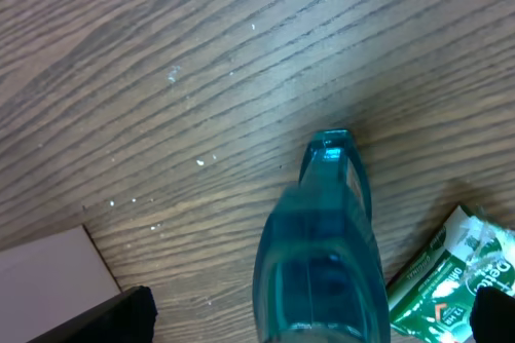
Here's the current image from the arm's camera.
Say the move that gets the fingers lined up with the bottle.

Right: 3 mm, up: 15 mm

